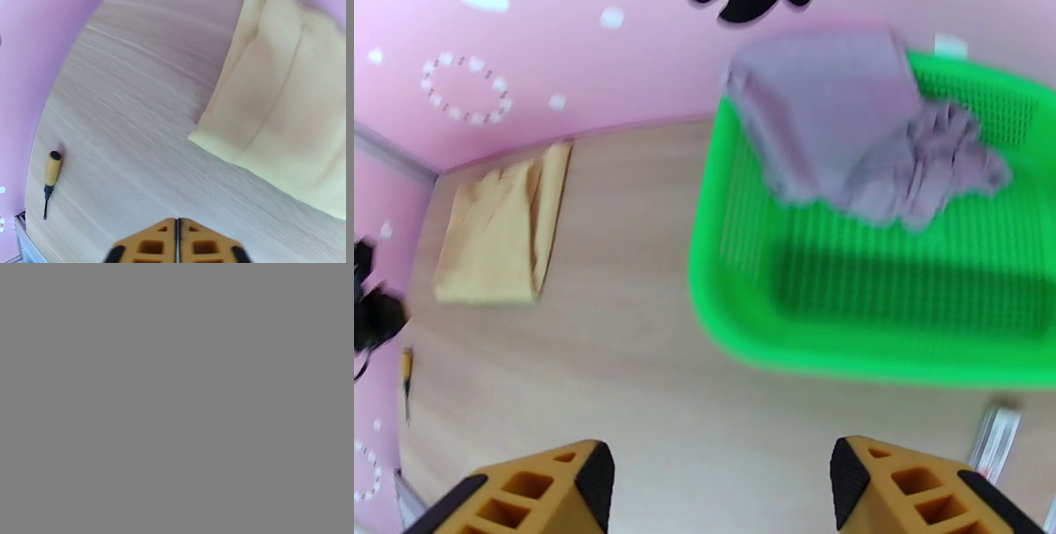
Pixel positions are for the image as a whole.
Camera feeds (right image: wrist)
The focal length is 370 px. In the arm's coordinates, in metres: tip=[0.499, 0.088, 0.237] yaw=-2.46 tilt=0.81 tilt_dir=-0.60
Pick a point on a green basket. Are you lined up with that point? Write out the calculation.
Green basket: at (722, 325)
Going straight down, the gripper lands at: (799, 407)
Offset right in the image ≈ -0.039 m
Offset up in the image ≈ 0.060 m
Image right, in the arm's axes = (cos(yaw), sin(yaw)) = (cos(-2.46), sin(-2.46)) = (-0.777, -0.630)
Image up, in the arm's axes = (-sin(yaw), cos(yaw)) = (0.630, -0.777)
Move = offset right × image right + offset up × image up = -0.039 × (-0.777, -0.630) + 0.060 × (0.630, -0.777) = (0.068, -0.022) m
Goal = tip + move = (0.499, 0.088) + (0.068, -0.022) = (0.567, 0.066) m
Distance to move = √(0.068² + (-0.022)²) = 0.071 m
Lined up (within 0.02 m)? 0.071 ≥ 0.02, so no
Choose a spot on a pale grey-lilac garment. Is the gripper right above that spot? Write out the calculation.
Pale grey-lilac garment: at (855, 149)
Going straight down, the gripper lands at: (799, 407)
Offset right in the image ≈ 0.066 m
Offset up in the image ≈ 0.196 m
Image right, in the arm's axes = (cos(yaw), sin(yaw)) = (cos(-2.46), sin(-2.46)) = (-0.777, -0.630)
Image up, in the arm's axes = (-sin(yaw), cos(yaw)) = (0.630, -0.777)
Move = offset right × image right + offset up × image up = 0.066 × (-0.777, -0.630) + 0.196 × (0.630, -0.777) = (0.072, -0.194) m
Goal = tip + move = (0.499, 0.088) + (0.072, -0.194) = (0.571, -0.106) m
Distance to move = √(0.072² + (-0.194)²) = 0.207 m
Lined up (within 0.02 m)? 0.207 ≥ 0.02, so no
